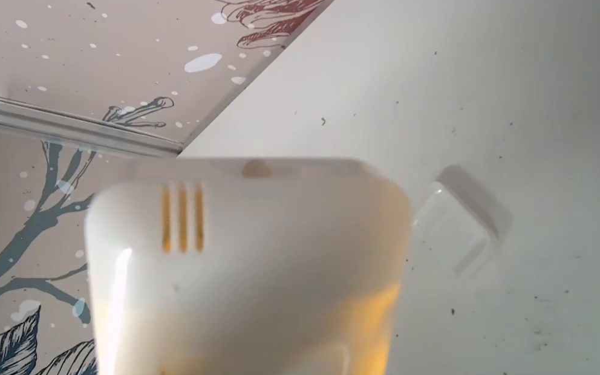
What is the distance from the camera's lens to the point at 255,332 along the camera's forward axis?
0.218ft

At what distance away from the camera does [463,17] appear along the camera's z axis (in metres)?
0.290

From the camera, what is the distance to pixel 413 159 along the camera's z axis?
302 millimetres

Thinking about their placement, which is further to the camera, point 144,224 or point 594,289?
point 594,289

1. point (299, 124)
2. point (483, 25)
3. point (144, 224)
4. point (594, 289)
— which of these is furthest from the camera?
point (299, 124)

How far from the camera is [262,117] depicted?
0.492 metres

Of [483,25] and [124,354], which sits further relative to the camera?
[483,25]

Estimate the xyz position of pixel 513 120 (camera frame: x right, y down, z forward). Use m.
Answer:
(0.117, -0.035, 0.251)

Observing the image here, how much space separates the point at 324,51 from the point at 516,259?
255 millimetres

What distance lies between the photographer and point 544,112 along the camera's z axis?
23.8cm

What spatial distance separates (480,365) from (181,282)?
0.227 metres

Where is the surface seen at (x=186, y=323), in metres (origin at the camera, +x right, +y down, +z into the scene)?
(-0.018, 0.020, 0.063)

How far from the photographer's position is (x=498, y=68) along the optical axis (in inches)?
10.39

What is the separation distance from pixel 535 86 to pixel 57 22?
514mm

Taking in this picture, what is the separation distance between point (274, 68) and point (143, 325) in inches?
17.93

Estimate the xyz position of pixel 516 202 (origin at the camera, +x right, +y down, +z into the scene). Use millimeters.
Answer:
(115, 8, 242)

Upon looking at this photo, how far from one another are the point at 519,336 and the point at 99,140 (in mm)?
705

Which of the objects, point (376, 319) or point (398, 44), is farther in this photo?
point (398, 44)

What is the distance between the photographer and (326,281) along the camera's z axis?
0.223ft

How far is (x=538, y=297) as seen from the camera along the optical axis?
0.224 meters

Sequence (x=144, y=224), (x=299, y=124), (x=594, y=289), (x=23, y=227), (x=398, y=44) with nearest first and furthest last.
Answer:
(x=144, y=224), (x=594, y=289), (x=398, y=44), (x=299, y=124), (x=23, y=227)

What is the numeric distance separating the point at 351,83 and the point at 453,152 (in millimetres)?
124

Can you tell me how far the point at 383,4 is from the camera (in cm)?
35.4
